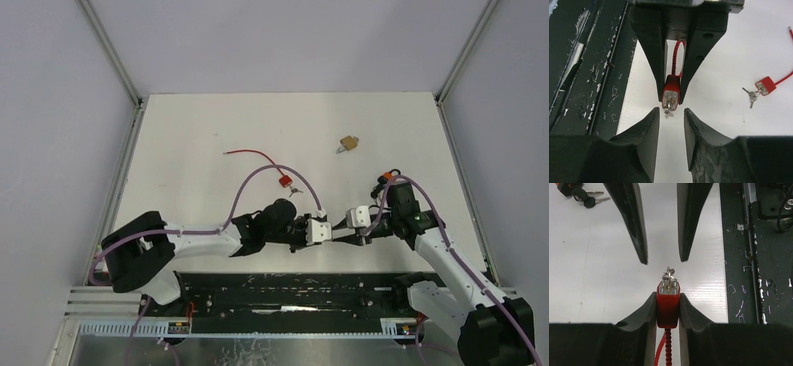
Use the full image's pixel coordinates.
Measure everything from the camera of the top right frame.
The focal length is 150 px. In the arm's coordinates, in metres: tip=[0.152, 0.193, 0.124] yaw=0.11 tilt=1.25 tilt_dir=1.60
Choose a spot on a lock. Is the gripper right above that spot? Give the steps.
Lock: at (671, 89)
Going straight down, the gripper lands at: (656, 127)
Error right in the image ≈ 0.002 m
Error up in the image ≈ 0.027 m
Image right, in the arm's axes = (cos(yaw), sin(yaw)) = (cos(0.11), sin(0.11)) = (0.994, 0.110)
Image up, in the arm's axes = (-sin(yaw), cos(yaw)) = (-0.110, 0.994)
Move = error right · image right + error up · image up = 0.002 · (0.994, 0.110) + 0.027 · (-0.110, 0.994) = (-0.001, 0.027) m
New position = tip + move = (0.152, 0.193) + (-0.001, 0.027) = (0.151, 0.220) m
Distance to move = √((-0.001)² + 0.027²) = 0.027 m
Lined up (within 0.02 m)? 0.027 ≥ 0.02, so no
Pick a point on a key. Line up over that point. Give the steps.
Key: at (670, 110)
Going straight down, the gripper lands at: (656, 127)
Error right in the image ≈ 0.004 m
Error up in the image ≈ 0.009 m
Image right, in the arm's axes = (cos(yaw), sin(yaw)) = (cos(0.11), sin(0.11)) = (0.994, 0.110)
Image up, in the arm's axes = (-sin(yaw), cos(yaw)) = (-0.110, 0.994)
Move = error right · image right + error up · image up = 0.004 · (0.994, 0.110) + 0.009 · (-0.110, 0.994) = (0.003, 0.009) m
New position = tip + move = (0.152, 0.193) + (0.003, 0.009) = (0.155, 0.202) m
Distance to move = √(0.003² + 0.009²) = 0.009 m
Lined up before the move (within 0.02 m)? 0.009 < 0.02, so yes
